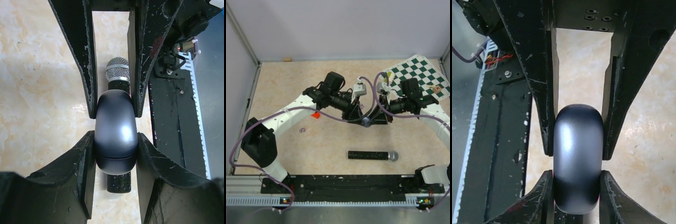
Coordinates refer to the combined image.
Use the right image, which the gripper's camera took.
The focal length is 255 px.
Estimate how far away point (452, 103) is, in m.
0.532
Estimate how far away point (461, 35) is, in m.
0.627
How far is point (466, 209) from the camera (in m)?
0.412
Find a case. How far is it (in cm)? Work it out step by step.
Position in the image: (576, 153)
Edge pixels: (576, 214), (579, 104)
Apparent size = √((579 − 576)² + (214 − 104)²) = 110 px
Physical size ≈ 5.8 cm
Distance from the camera = focal length × physical size ÷ apparent size = 255 × 5.8 ÷ 110 = 13.4 cm
